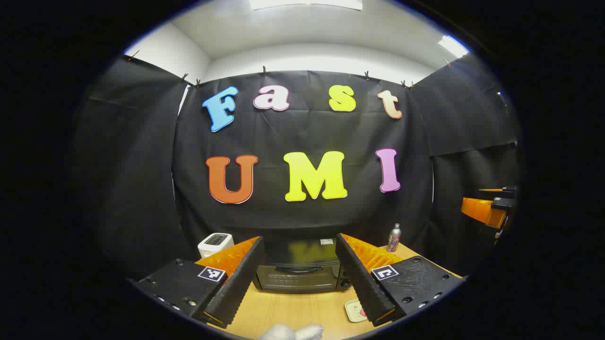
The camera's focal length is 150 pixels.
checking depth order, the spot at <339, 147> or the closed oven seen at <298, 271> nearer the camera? closed oven seen at <298, 271>
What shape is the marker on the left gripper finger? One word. Square
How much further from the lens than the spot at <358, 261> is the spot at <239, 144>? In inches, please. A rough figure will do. 27
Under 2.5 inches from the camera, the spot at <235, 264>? no
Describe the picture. A fisheye view shows two black and orange gripper fingers in front of a dark oven on a wooden table, with colorful letters spelling "Fast UMI" on a black curtain behind.
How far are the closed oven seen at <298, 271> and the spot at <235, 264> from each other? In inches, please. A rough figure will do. 13
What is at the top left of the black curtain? It is a blue letter F.
